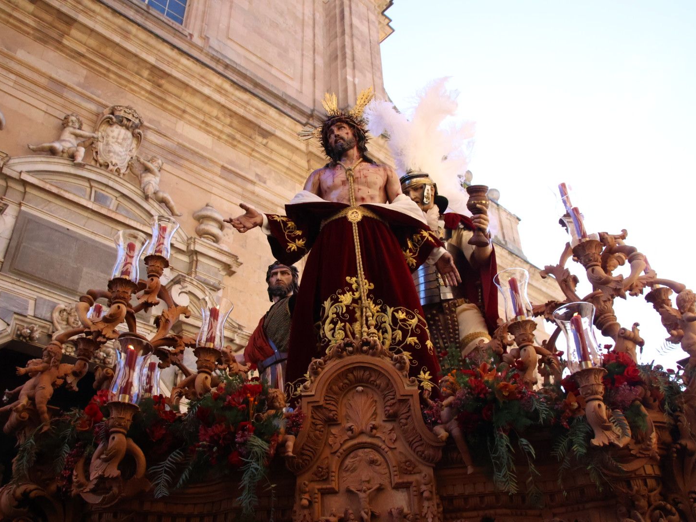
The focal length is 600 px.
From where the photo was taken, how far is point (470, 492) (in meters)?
2.52

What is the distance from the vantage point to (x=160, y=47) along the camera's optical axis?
8868 mm

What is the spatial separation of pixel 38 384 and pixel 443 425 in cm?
194

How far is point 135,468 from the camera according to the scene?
8.50 ft

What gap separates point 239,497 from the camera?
2.49 meters

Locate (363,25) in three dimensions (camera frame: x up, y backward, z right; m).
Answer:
(5.48, -13.89, 0.35)

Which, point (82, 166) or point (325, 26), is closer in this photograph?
point (82, 166)

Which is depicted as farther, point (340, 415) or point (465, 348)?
point (465, 348)

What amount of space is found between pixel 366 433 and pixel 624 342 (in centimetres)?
157

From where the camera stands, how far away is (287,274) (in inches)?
205

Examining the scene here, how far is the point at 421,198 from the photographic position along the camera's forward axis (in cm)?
489

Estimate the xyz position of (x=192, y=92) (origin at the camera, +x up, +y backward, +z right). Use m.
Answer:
(2.56, -9.04, -2.37)

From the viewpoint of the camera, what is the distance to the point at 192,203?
827 centimetres

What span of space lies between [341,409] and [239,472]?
1.72 feet

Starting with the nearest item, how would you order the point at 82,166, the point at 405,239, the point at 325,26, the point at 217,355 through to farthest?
the point at 217,355, the point at 405,239, the point at 82,166, the point at 325,26

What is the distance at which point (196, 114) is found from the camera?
9.08 m

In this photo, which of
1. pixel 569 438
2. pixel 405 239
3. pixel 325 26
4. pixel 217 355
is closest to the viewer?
pixel 569 438

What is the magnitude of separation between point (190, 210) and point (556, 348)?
5.87m

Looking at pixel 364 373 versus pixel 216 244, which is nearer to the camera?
pixel 364 373

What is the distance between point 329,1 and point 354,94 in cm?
378

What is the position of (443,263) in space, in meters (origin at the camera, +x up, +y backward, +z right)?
(-0.02, -4.21, 0.67)

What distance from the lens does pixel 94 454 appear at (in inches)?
98.2

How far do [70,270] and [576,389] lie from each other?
562cm
